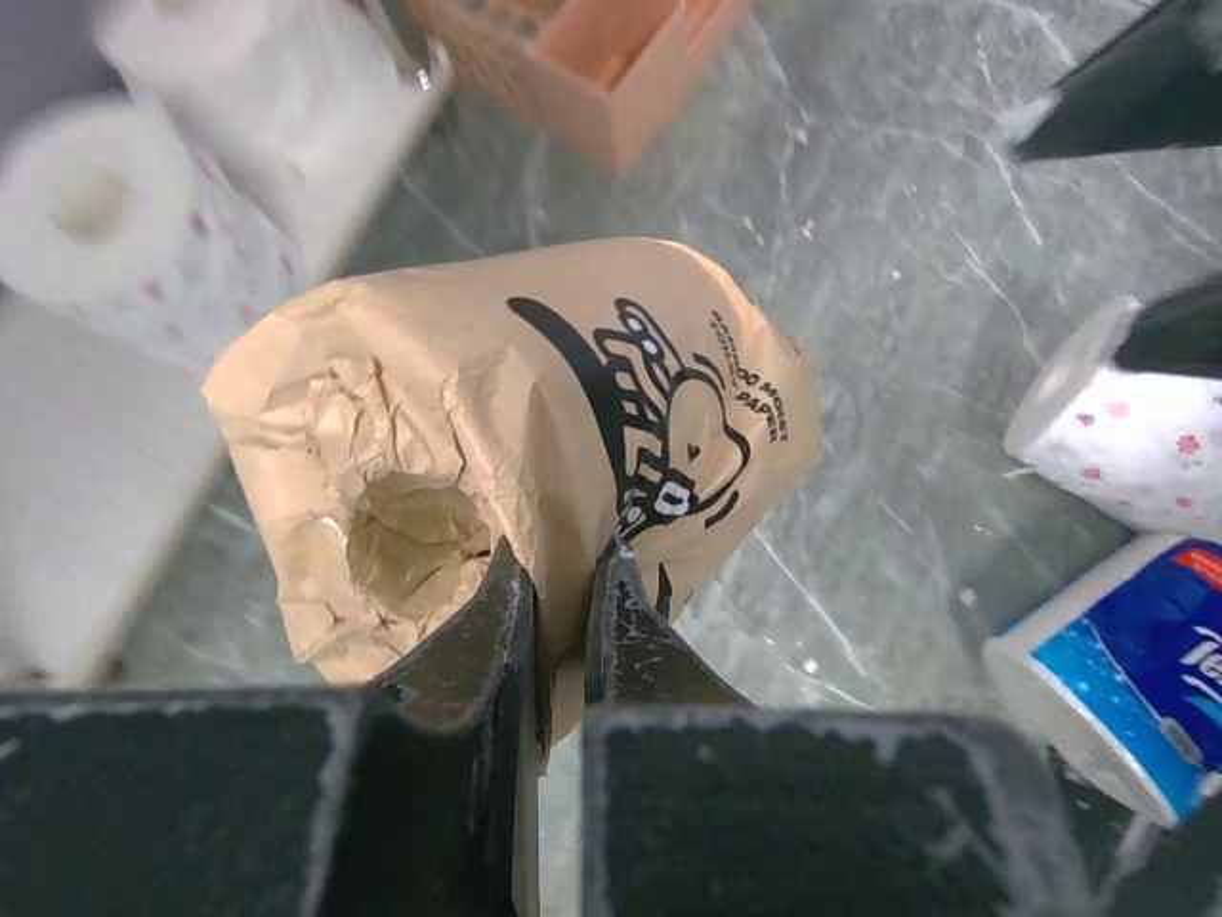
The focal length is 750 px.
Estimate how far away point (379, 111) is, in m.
0.485
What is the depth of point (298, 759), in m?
0.031
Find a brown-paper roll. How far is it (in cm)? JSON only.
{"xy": [548, 400], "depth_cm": 12.0}
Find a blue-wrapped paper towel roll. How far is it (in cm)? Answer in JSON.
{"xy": [1110, 677], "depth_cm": 36.1}
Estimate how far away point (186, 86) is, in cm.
40.6
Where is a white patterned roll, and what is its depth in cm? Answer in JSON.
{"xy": [128, 234], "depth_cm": 35.4}
